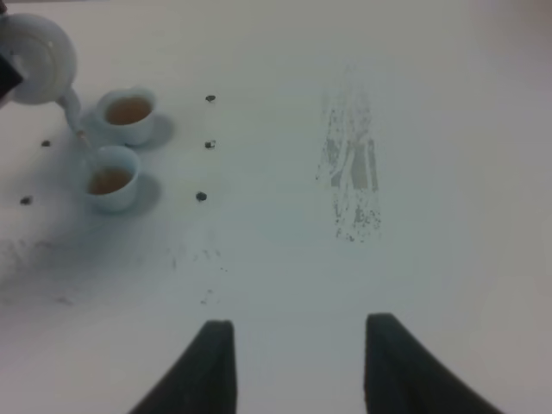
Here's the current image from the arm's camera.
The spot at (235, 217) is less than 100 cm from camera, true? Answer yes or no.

Yes.

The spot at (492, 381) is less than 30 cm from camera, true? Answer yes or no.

No.

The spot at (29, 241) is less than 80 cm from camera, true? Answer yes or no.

Yes.

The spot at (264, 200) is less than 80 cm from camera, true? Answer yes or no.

Yes.

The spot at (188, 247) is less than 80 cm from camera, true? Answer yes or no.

Yes.

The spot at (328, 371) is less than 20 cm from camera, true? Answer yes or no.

No.

